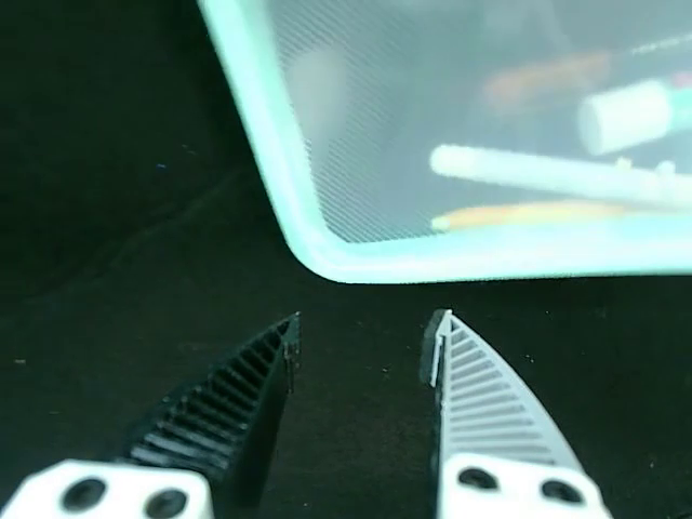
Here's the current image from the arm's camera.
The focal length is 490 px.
Looking through the camera, point (353, 56) is about 18 centimetres away.
Between point (516, 489) and the white pen at (541, 174), the one closer to the camera is point (516, 489).
The scene depth at the orange pencil at (519, 214) is 20 centimetres.
